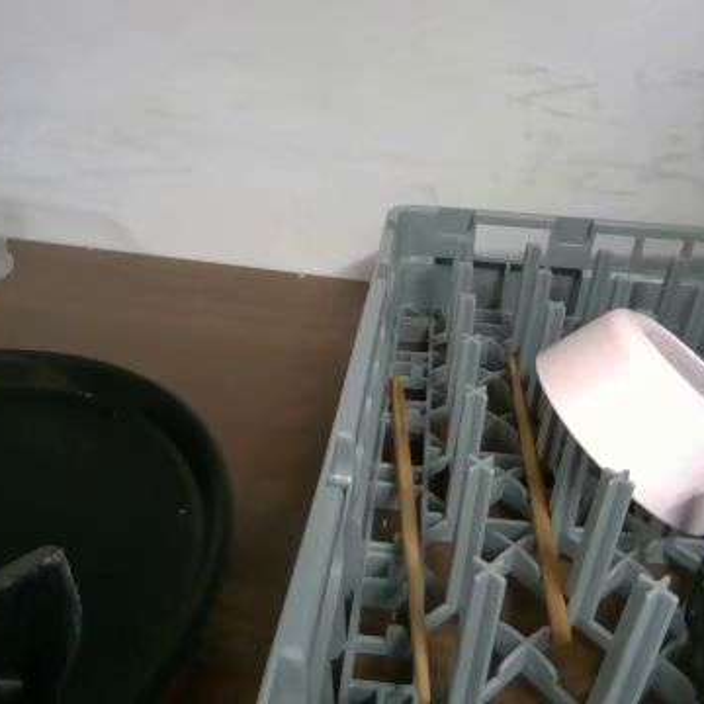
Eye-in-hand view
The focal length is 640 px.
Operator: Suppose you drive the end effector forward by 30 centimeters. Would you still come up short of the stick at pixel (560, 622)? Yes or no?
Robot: no
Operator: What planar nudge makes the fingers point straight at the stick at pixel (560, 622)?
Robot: 8.0 centimeters right / 15.2 centimeters down
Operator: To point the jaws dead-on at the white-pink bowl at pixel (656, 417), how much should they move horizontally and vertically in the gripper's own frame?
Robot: 12.3 centimeters right / 7.1 centimeters down
